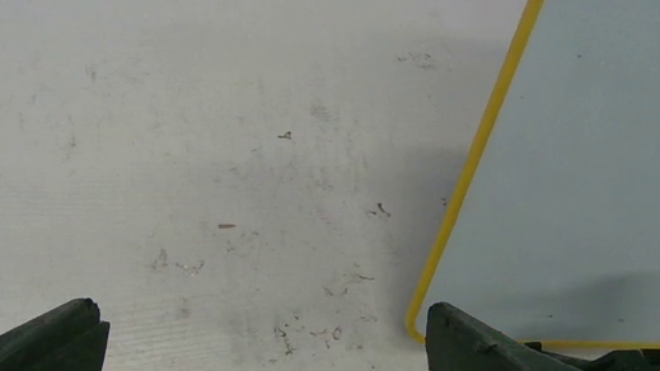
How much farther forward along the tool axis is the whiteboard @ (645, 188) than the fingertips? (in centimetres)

16.6 centimetres

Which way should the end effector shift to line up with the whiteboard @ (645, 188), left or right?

right

